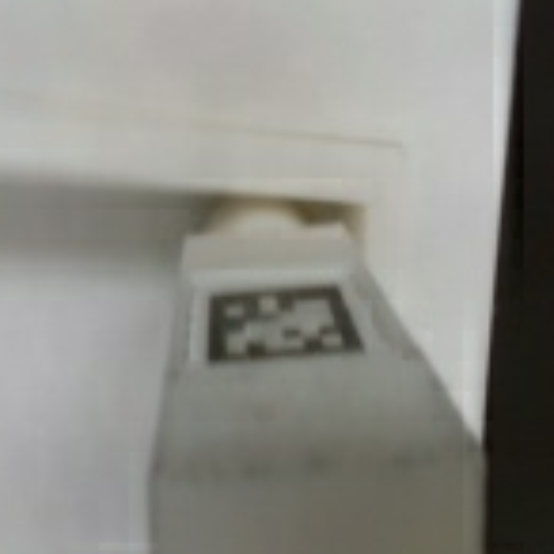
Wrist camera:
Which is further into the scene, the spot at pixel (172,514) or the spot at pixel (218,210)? the spot at pixel (218,210)
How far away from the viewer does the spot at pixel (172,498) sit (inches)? 2.4 inches
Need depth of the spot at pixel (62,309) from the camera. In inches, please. 5.6 inches
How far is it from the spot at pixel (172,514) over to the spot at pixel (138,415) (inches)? 3.5 inches
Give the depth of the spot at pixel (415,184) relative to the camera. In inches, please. 4.7 inches
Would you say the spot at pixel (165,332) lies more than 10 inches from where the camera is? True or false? false
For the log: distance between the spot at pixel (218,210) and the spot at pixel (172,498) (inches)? 2.9 inches
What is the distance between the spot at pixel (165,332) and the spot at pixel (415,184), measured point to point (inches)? 2.5 inches
